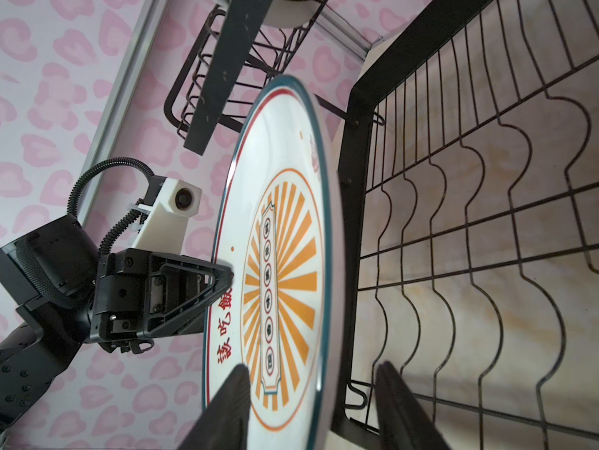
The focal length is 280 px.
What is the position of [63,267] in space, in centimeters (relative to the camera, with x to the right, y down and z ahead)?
(-21.3, 3.6, 26.1)

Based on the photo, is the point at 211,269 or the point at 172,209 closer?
the point at 211,269

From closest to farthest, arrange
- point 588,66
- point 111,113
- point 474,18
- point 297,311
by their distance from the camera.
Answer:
point 297,311, point 588,66, point 474,18, point 111,113

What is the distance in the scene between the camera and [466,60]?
11.90 inches

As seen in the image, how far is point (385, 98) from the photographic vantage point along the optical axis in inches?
16.47

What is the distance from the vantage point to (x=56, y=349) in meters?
0.271

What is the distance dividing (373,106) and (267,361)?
0.392 metres

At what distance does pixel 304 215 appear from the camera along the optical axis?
0.423 ft

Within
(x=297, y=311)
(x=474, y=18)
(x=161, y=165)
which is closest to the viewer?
(x=297, y=311)

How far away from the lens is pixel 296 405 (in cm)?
11.3

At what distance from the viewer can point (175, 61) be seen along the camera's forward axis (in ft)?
1.806

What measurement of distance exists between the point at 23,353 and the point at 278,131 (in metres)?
0.299

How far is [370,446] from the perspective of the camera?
0.216m

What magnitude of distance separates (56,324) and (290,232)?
0.275 metres

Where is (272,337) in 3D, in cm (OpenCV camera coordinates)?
(-1.4, 5.4, 14.7)

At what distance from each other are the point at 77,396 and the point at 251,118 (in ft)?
2.463

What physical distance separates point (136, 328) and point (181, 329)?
0.035 m

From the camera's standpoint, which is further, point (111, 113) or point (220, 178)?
point (220, 178)

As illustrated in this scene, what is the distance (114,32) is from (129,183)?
25.4 centimetres

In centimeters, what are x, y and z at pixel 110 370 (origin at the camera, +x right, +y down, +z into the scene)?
(-41.5, 29.8, 63.3)

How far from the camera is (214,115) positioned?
21.3 centimetres

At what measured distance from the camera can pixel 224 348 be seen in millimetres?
214

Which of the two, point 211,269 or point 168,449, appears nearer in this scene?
point 211,269
